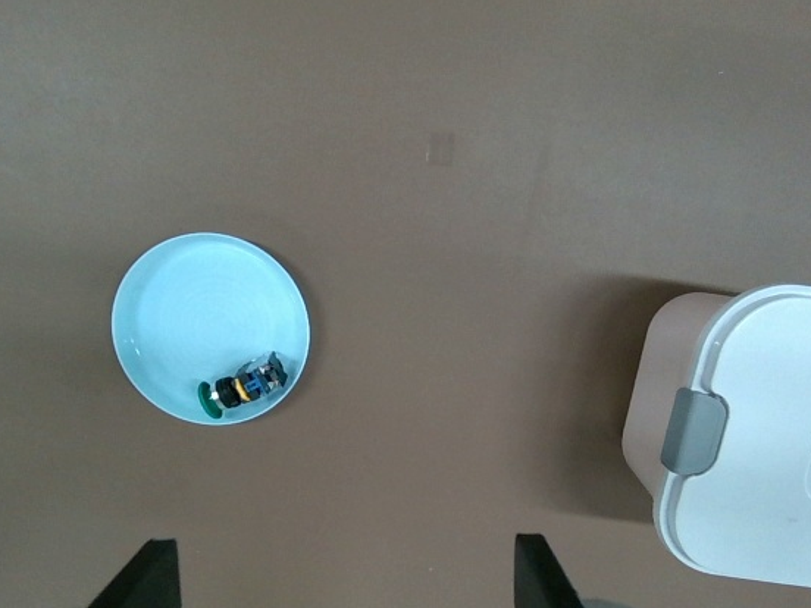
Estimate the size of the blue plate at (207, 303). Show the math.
Actual size ≈ 18.6 cm
Opposite edges: (112, 329), (309, 329)
Apparent size = 309 − 112 = 197 px
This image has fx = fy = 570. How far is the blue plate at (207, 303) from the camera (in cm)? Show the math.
Depth = focal length × actual size / apparent size = 570 × 18.6 / 197 = 53.8 cm
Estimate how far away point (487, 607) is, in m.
0.624
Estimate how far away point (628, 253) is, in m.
0.546
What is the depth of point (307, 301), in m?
0.550
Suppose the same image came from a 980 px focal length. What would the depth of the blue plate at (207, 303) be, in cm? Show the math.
Depth = focal length × actual size / apparent size = 980 × 18.6 / 197 = 92.5 cm
